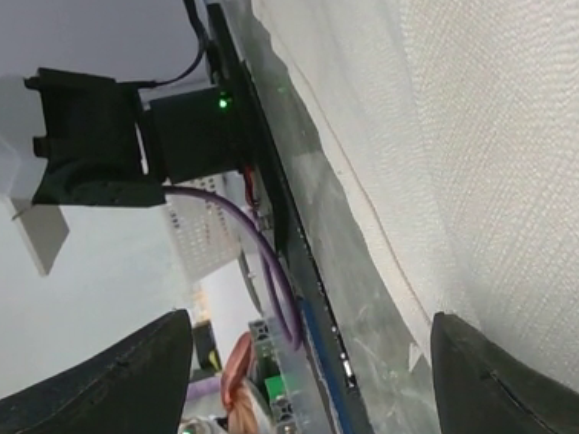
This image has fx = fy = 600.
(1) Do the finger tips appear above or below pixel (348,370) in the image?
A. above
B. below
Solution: A.
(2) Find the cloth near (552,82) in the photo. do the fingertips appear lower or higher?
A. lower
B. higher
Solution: A.
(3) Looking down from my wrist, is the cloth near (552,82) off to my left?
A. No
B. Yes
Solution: A.
